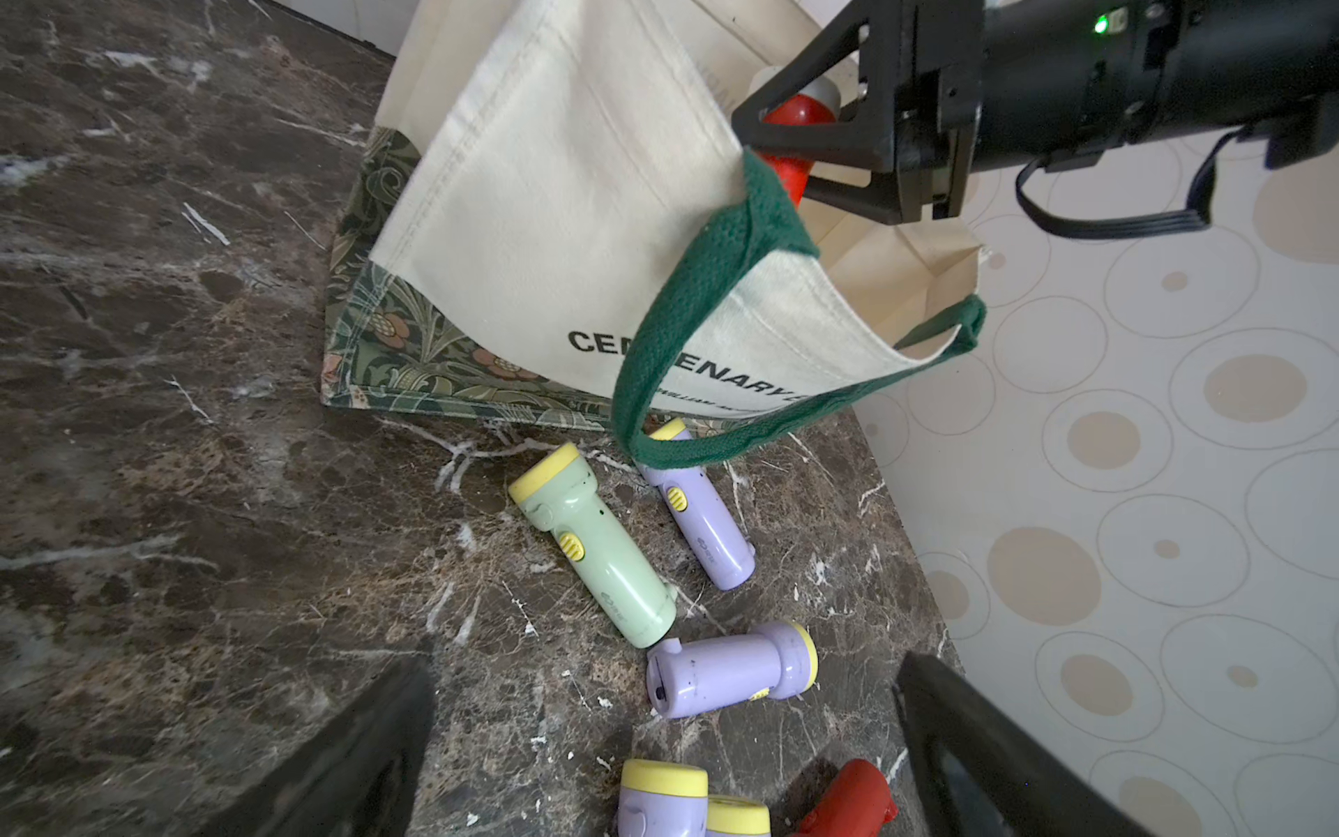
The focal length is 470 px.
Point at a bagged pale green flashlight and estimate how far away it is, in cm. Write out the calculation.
Location: (555, 495)
Edge pixels: (537, 464), (664, 633)
Size in pixels = sqrt((664 - 537)**2 + (633 - 464)**2) = 211 px
Real size ~ 11.8 cm
Distance from the camera = focal length * real size / size in pixels = 470 * 11.8 / 211 = 26.3 cm
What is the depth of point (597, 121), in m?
0.14
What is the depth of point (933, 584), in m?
0.63
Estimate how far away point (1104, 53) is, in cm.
16.5
